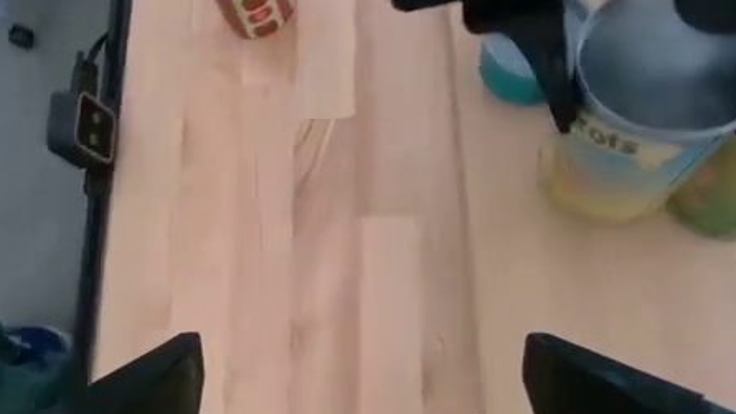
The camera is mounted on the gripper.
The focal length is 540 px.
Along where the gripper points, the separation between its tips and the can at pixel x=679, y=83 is 115 millimetres.
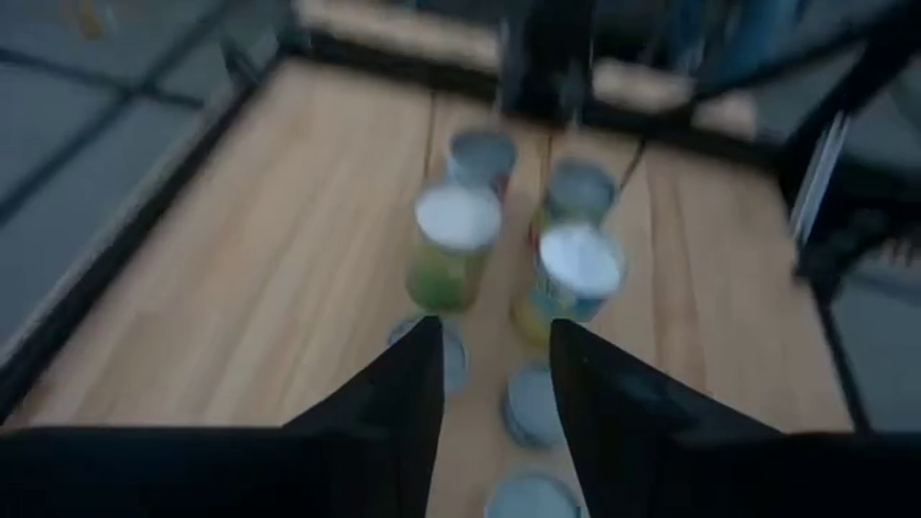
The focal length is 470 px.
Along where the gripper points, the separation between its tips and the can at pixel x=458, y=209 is 252 millimetres.
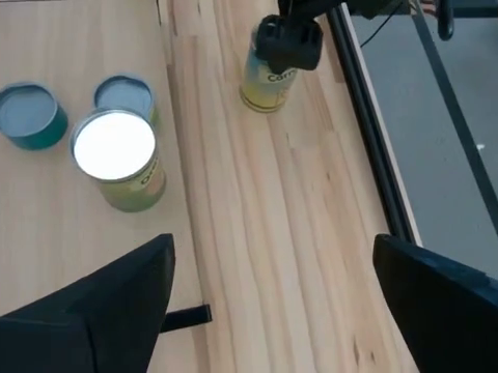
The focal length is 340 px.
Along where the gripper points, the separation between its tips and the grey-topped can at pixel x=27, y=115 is 253 millimetres.
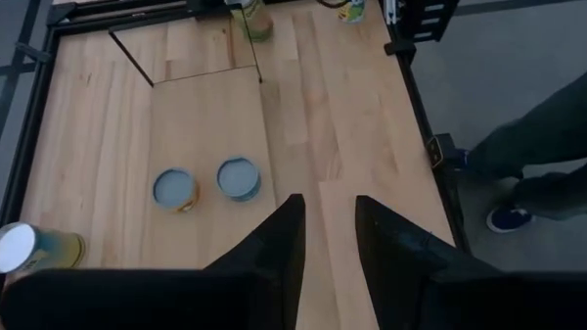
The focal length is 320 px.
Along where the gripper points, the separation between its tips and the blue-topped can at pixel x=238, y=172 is 355 millimetres.
